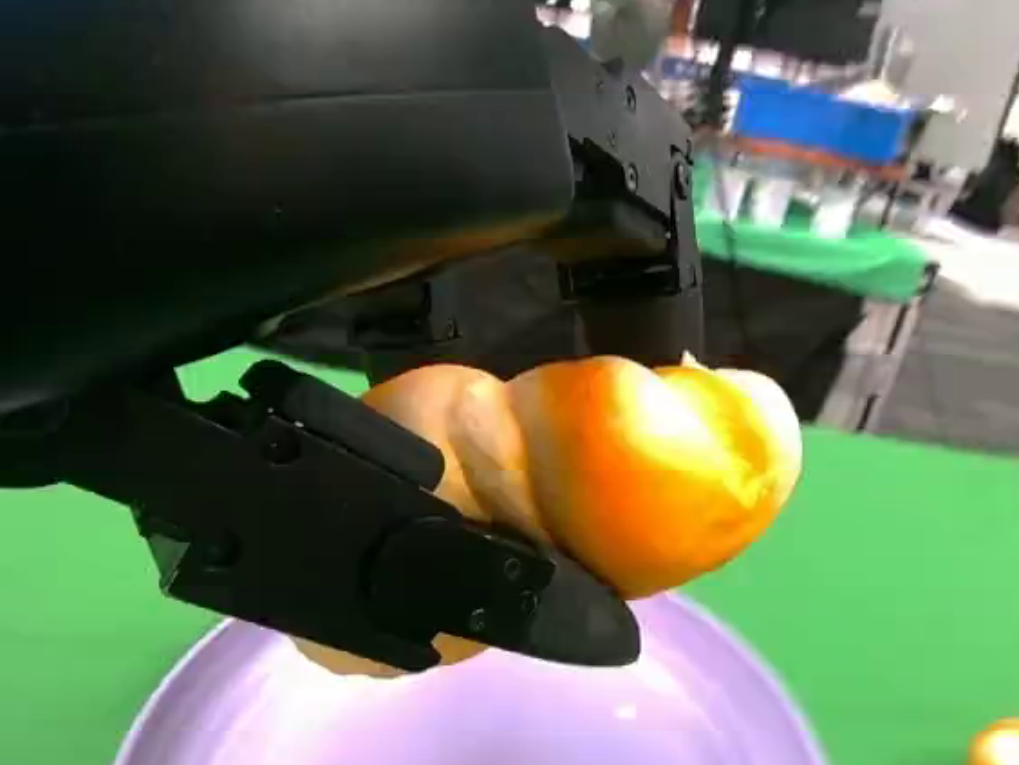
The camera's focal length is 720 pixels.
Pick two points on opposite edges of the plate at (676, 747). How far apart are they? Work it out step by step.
True span ~ 19.4 cm
Edges: (136, 720), (803, 720)
Span in pixels = 803 - 136 = 667 px
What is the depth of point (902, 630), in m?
0.32
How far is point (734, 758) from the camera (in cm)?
23.0
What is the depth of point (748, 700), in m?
0.24
